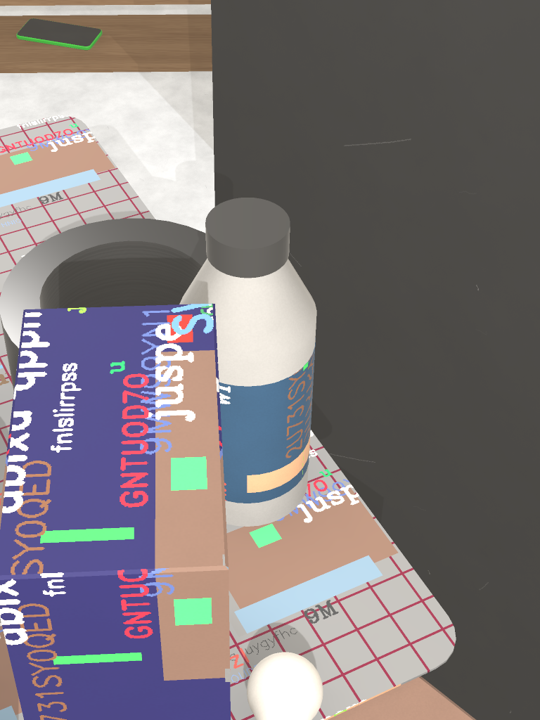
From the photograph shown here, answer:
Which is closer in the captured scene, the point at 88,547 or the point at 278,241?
the point at 88,547

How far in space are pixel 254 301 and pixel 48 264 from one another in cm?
15.3

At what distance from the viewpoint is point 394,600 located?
488mm

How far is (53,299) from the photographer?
1.855 ft

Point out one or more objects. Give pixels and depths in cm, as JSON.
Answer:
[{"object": "bottle", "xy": [259, 358], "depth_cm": 44.8}]

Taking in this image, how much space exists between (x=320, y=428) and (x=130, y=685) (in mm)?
746

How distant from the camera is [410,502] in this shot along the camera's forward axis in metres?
1.035

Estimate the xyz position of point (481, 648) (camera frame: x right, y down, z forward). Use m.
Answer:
(0.182, 0.249, 1.070)

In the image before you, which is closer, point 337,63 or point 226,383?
point 226,383

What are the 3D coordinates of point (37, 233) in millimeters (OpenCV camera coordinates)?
(-123, -67, 655)

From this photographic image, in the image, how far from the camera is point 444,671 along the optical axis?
113.4 cm

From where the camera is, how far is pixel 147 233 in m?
0.578

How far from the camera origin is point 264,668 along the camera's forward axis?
0.437 m

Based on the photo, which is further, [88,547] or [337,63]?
[337,63]

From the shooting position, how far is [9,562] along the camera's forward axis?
0.993 ft

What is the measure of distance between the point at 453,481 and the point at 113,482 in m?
0.684

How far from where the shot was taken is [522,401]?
872 millimetres

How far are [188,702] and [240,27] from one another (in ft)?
2.092
